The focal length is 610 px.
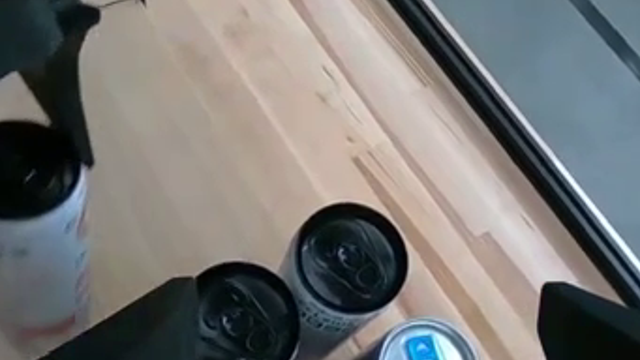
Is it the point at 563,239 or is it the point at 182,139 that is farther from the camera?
the point at 563,239

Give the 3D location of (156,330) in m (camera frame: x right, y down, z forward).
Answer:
(-0.022, 0.021, 0.082)

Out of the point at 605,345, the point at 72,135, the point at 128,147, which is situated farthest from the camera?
the point at 128,147

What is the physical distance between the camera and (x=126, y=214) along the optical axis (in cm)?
42.9

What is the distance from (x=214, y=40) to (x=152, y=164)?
0.166m

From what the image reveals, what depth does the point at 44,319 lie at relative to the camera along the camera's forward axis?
1.095 ft

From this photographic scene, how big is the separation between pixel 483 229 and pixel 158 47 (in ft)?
1.034

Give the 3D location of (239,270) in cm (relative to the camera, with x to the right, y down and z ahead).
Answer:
(-3.6, 4.0, 26.8)

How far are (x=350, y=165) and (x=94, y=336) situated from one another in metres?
0.460

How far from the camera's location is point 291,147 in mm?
531

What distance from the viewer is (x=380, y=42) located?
604 mm

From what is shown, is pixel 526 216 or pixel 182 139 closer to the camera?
pixel 182 139

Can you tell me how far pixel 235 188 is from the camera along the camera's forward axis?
17.89 inches

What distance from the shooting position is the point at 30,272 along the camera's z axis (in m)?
0.282

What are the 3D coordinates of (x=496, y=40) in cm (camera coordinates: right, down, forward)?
(53.3, -42.2, 184.6)

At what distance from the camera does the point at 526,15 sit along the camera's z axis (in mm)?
1919

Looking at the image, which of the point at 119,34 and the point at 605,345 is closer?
the point at 605,345

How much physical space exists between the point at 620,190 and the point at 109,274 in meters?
1.616

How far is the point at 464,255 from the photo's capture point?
0.520 meters

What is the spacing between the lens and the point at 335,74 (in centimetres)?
57.5

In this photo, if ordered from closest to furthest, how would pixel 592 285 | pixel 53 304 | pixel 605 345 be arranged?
1. pixel 605 345
2. pixel 53 304
3. pixel 592 285

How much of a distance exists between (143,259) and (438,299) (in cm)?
23.7

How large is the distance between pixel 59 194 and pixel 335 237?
124mm
